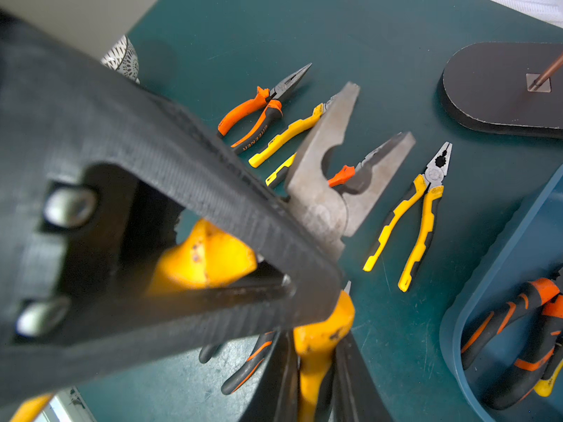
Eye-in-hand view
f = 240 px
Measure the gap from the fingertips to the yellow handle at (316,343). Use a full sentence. The gap from the gripper tips to the yellow handle at (316,343) is around 21 mm.
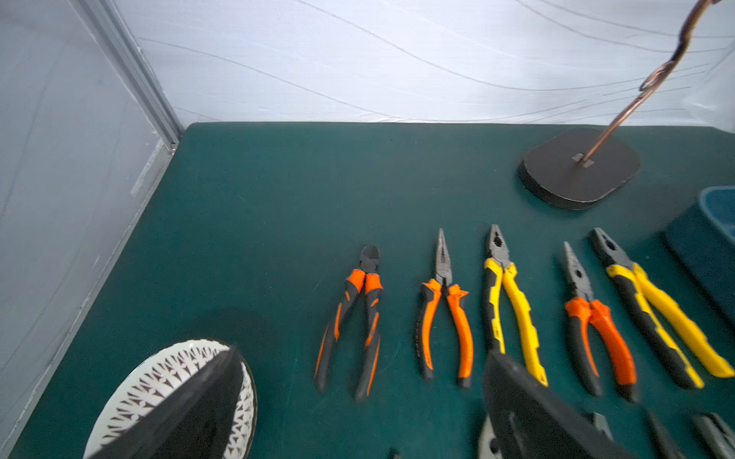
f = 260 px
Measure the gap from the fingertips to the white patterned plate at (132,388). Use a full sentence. The gap from the gripper tips to the white patterned plate at (132,388) is around 229 mm.
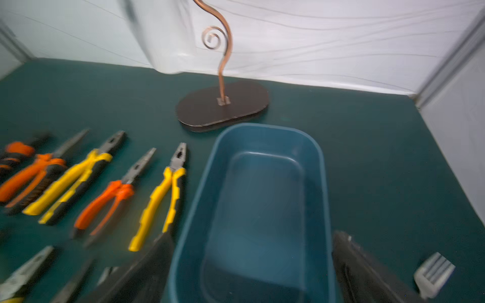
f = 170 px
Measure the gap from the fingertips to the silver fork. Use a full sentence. The gap from the gripper tips to the silver fork is around 298 mm.
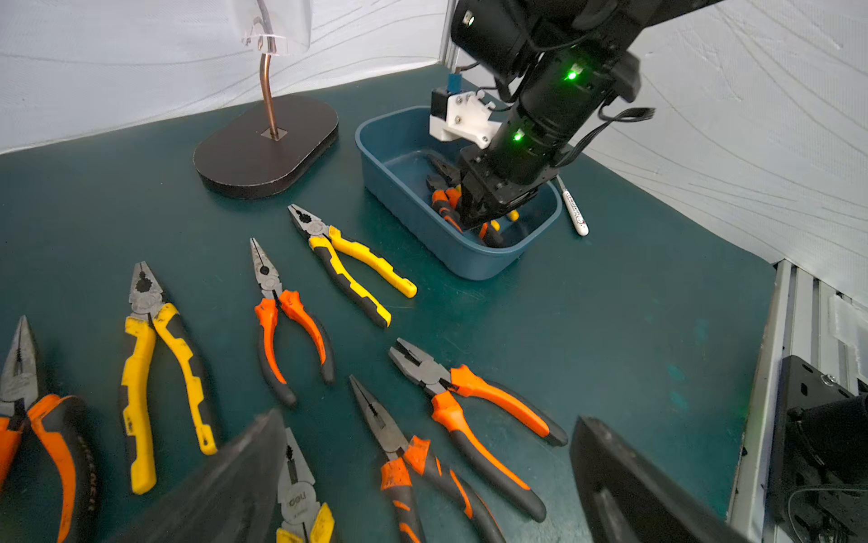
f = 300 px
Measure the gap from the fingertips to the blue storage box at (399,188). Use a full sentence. The gap from the gripper tips to the blue storage box at (399,188) is around 262 mm.
